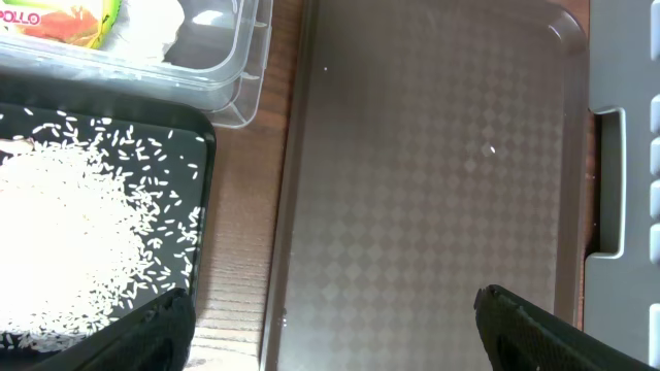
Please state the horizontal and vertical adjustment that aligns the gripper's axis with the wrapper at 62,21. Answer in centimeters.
left: 18, then up: 7
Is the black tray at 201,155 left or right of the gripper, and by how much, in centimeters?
left: 10
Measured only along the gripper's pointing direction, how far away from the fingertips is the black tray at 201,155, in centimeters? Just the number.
17
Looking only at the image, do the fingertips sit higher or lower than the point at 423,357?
higher
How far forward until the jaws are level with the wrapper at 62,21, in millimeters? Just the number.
172
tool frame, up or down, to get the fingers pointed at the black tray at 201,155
down
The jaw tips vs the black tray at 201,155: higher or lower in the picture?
lower
